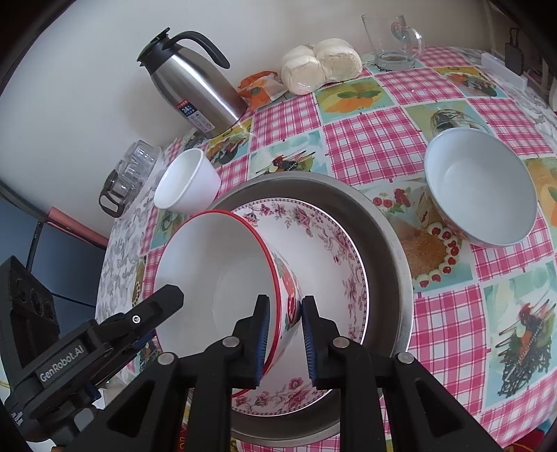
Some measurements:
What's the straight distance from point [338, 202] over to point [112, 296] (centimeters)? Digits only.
58.1

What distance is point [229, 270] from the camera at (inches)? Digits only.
6.2

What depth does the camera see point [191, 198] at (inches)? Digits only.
11.0

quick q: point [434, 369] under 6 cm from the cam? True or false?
False.

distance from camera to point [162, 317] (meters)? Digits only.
0.119

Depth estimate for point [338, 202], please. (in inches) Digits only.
6.1

